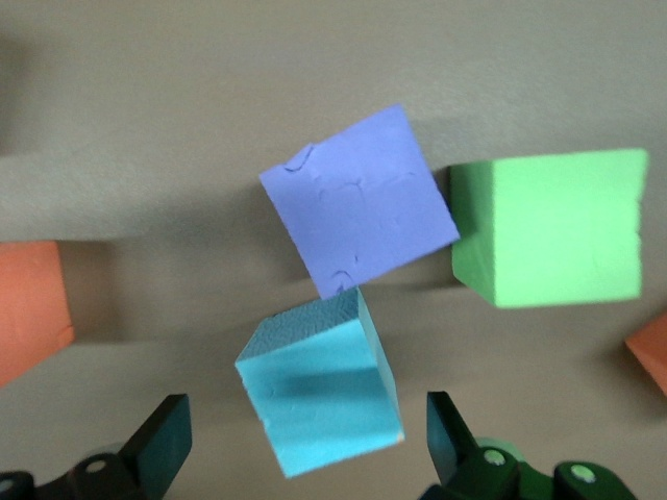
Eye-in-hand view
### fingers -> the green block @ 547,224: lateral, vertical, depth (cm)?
right by 9.4 cm / up by 7.1 cm / forward by 0.1 cm

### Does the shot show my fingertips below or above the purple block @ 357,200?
below

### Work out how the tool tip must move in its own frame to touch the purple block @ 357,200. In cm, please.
right by 2.0 cm / up by 8.0 cm / forward by 0.6 cm

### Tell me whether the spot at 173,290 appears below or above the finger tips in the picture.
above

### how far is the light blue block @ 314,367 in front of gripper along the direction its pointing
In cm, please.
1.1 cm

